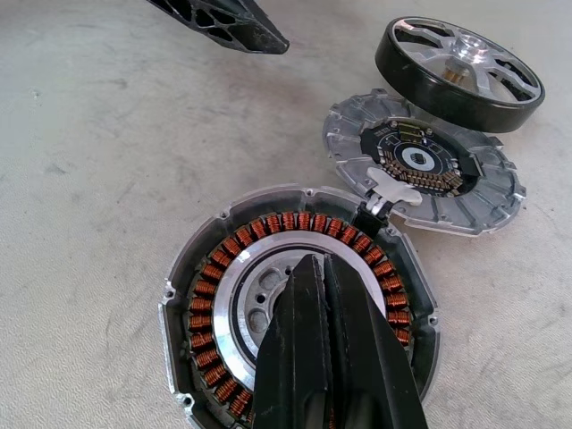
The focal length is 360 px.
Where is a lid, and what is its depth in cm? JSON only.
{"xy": [443, 174], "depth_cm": 15.9}
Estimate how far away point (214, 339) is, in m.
0.111
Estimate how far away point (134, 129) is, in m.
0.187
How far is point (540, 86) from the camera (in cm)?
19.0
